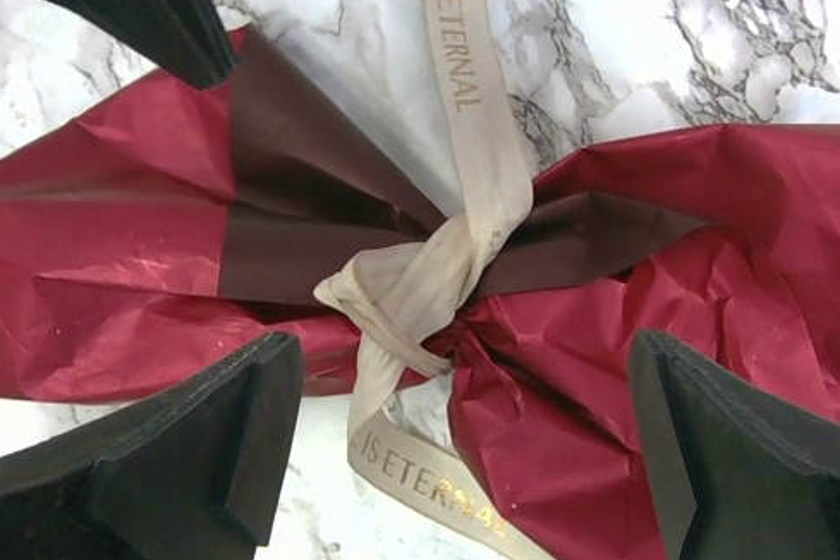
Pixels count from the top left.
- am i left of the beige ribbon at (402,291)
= no
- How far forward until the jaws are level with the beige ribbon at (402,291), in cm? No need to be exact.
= 5
